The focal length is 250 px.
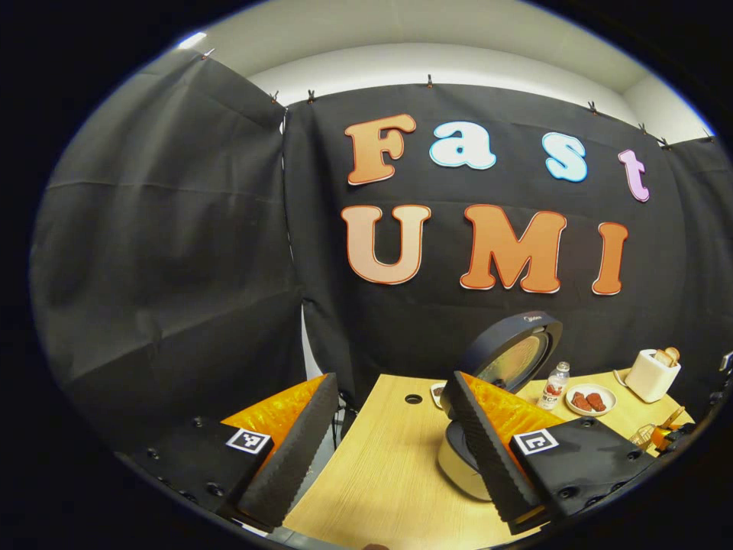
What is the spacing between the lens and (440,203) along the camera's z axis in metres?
0.76

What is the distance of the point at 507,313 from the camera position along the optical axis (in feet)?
2.43

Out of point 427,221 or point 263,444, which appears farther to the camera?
point 427,221

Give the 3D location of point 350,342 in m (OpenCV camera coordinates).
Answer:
(-0.078, 0.359, 1.105)

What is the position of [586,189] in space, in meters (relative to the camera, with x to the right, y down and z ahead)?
(0.782, -0.365, 0.557)

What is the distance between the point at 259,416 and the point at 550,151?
3.427ft

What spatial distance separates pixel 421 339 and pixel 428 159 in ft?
2.50

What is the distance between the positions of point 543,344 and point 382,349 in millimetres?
712

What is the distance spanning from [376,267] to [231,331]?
0.57 metres

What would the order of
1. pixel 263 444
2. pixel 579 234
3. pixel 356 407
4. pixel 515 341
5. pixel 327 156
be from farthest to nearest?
pixel 356 407, pixel 327 156, pixel 579 234, pixel 515 341, pixel 263 444

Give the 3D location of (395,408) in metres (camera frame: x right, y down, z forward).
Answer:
(0.082, 0.474, 0.656)

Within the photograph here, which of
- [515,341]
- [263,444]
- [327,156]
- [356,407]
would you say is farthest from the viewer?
[356,407]

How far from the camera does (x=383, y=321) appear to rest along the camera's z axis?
937 mm

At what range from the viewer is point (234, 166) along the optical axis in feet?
2.20

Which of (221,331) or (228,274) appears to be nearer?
(221,331)

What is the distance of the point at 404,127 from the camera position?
0.76 metres

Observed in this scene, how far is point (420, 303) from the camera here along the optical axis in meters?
0.86

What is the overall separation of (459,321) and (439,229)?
37.5 cm

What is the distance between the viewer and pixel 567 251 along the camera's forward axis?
62.8 cm

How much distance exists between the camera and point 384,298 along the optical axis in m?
0.93

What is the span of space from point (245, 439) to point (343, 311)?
1008mm

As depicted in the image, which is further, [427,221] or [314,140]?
[314,140]

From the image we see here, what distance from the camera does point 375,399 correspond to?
0.71m
